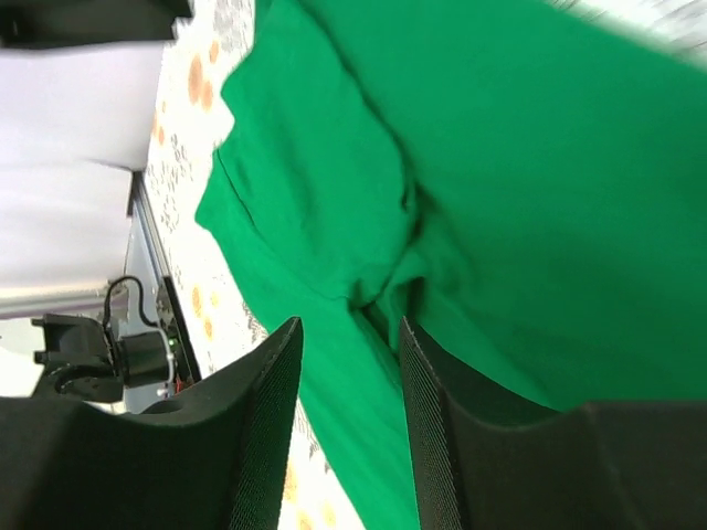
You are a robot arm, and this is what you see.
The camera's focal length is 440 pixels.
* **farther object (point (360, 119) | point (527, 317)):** point (360, 119)
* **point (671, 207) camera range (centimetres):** 11.1
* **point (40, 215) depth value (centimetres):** 62.4
